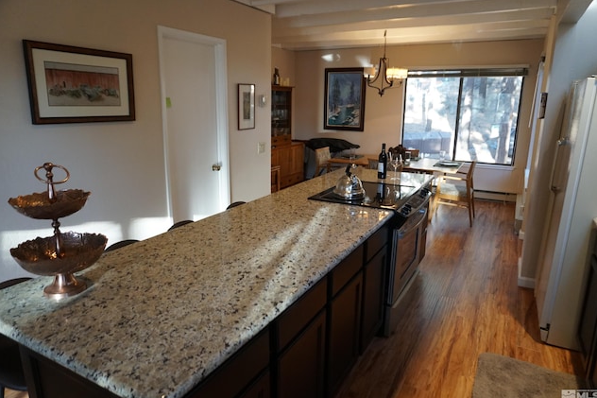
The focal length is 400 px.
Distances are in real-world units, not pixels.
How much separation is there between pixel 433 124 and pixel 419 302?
4.65 m

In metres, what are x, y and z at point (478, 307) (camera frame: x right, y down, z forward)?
(1.47, 0.89, 3.25)

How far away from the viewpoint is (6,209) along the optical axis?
8.02 ft

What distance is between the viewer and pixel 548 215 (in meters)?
3.20

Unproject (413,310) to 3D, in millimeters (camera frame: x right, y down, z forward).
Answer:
(923, 896, 3198)

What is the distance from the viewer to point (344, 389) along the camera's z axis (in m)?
2.29

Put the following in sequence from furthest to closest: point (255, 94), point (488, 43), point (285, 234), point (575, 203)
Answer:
1. point (488, 43)
2. point (255, 94)
3. point (575, 203)
4. point (285, 234)

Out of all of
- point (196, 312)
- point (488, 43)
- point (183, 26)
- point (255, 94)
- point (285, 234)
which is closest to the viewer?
point (196, 312)

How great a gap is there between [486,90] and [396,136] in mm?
1655

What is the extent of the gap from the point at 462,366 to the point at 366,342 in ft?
2.05

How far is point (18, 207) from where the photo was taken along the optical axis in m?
1.26

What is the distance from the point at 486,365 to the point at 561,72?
222 centimetres

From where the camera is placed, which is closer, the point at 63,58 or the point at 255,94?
the point at 63,58

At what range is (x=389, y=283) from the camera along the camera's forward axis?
2710 mm

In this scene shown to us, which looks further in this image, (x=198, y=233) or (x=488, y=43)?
(x=488, y=43)

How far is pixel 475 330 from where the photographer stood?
2923 mm

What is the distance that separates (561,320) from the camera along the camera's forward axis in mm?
2671

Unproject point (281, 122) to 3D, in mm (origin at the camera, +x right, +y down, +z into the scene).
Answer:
(-309, -1429, 7431)

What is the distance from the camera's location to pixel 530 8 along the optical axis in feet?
12.8

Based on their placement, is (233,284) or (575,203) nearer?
(233,284)

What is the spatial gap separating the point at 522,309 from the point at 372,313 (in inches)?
59.8

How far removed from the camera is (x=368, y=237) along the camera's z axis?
2236 millimetres

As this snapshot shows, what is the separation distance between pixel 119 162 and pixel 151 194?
0.42m
